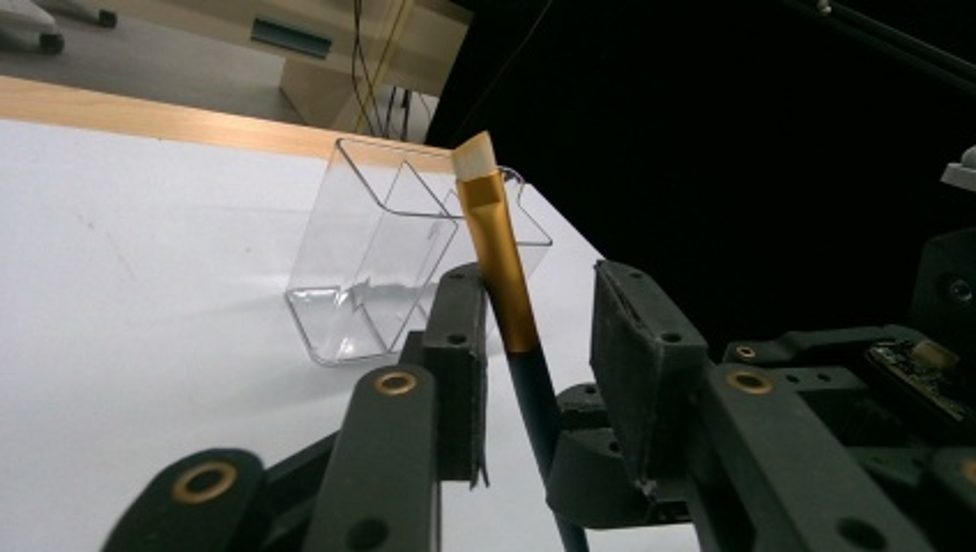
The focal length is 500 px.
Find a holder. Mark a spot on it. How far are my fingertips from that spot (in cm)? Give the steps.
Where the fingertips would meet: at (530, 309), depth: about 11.4 cm
Holder: at (387, 238), depth: about 22.1 cm
Ahead = object depth - fingertip depth = 22.1 - 11.4 = 10.7 cm
Right of the fingertips: about -5.4 cm
Down from the fingertips: about -2.4 cm
Total distance = sqrt(ahead^2 + right^2 + down^2) = sqrt(10.7^2 + (-5.4)^2 + (-2.4)^2) = 12.2 cm
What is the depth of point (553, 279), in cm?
46.2
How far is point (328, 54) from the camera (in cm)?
143.0
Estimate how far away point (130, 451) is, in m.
0.188
